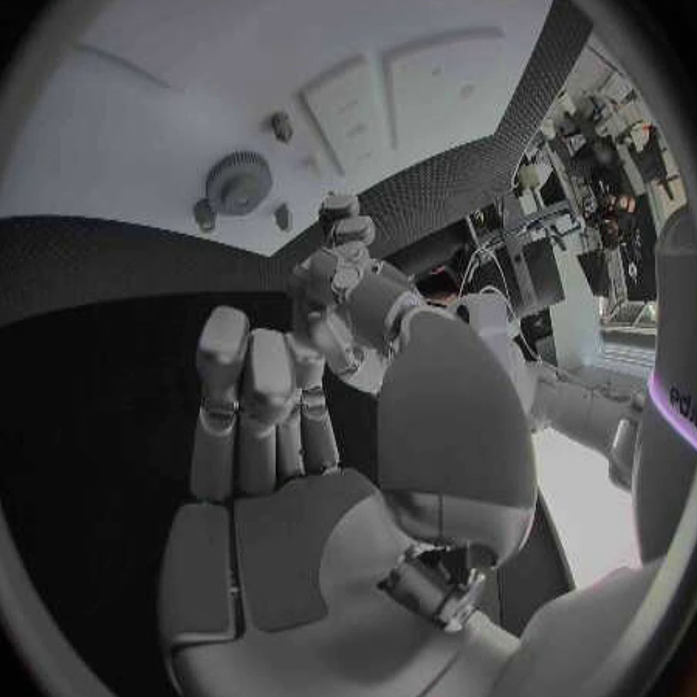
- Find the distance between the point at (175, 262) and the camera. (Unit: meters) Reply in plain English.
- Measured from the camera, the point at (175, 262) is 0.204 meters away.
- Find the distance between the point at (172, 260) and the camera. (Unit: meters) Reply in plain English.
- Measured from the camera, the point at (172, 260) is 0.198 meters away.
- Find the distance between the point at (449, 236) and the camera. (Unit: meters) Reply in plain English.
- Measured from the camera, the point at (449, 236) is 1.188 meters away.
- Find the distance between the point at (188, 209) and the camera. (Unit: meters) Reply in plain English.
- Measured from the camera, the point at (188, 209) is 0.147 meters away.
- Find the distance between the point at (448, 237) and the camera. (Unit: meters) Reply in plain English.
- Measured from the camera, the point at (448, 237) is 1.195 meters away.
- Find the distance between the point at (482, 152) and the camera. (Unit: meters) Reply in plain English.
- Measured from the camera, the point at (482, 152) is 0.246 meters away.
